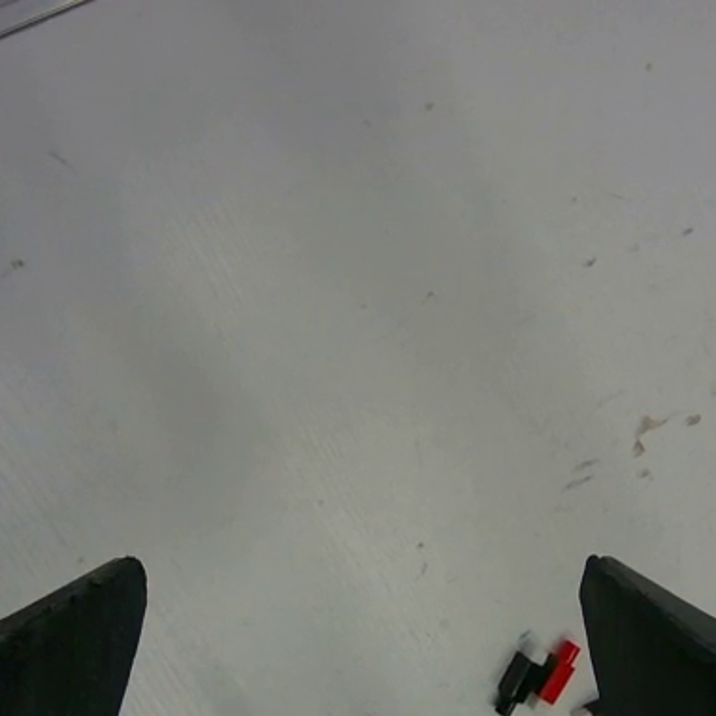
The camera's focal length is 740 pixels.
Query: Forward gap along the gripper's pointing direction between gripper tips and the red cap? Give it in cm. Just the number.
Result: 10.3
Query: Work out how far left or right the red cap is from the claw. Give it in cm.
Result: right 9.1
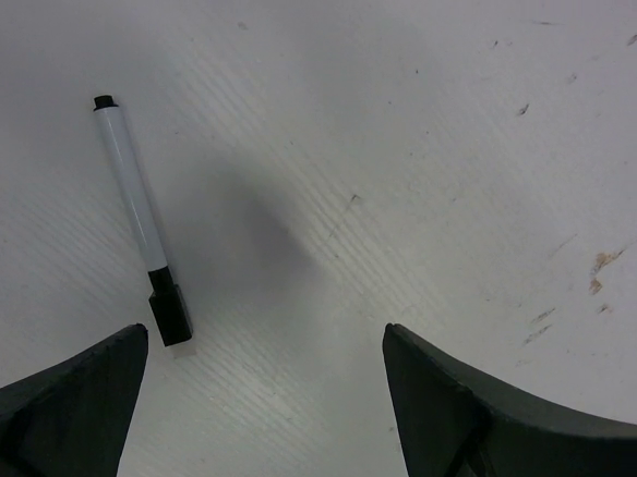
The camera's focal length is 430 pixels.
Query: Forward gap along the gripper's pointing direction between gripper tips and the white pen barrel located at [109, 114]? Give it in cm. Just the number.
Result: 7.6
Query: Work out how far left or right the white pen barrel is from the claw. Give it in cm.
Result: left 6.5
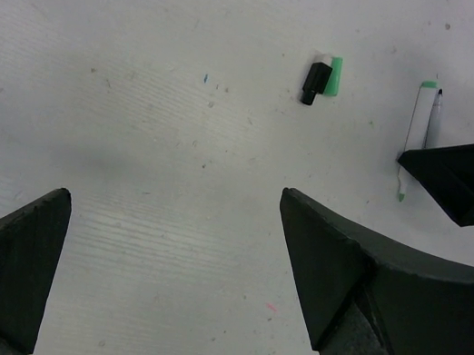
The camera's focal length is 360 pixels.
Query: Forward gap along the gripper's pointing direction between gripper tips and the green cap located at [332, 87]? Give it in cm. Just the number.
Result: 13.7
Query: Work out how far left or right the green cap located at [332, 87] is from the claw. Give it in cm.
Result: right 11.5
